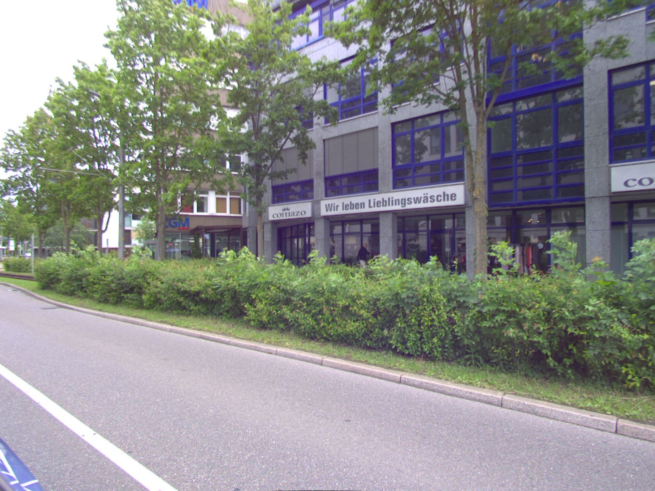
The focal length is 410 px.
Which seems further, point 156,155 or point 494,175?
point 156,155

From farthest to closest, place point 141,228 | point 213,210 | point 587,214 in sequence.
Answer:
1. point 141,228
2. point 213,210
3. point 587,214

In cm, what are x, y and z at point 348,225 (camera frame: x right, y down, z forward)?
(114, -106, 2269)

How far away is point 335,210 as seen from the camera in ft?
61.6

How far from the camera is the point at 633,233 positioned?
1408 centimetres

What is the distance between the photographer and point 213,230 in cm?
2817

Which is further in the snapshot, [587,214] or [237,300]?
[587,214]

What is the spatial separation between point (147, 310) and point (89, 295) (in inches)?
143

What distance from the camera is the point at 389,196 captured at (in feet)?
55.5

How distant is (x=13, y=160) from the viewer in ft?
108

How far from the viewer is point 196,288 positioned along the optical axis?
8736 mm

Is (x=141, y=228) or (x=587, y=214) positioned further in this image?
(x=141, y=228)

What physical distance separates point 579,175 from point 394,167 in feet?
21.9

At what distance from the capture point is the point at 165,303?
9.74 meters

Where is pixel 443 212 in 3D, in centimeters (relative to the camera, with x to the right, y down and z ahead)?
(511, -140, 1816)

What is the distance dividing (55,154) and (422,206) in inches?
1085

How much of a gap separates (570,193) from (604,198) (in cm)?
115

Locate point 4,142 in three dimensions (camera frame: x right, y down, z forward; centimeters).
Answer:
(-2737, -850, 3409)

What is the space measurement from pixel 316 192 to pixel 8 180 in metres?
30.8

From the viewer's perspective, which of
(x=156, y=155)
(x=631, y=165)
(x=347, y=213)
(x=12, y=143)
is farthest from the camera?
(x=12, y=143)

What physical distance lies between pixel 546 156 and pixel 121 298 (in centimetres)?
1412

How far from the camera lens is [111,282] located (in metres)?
11.5

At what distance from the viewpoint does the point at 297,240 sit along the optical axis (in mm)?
25059
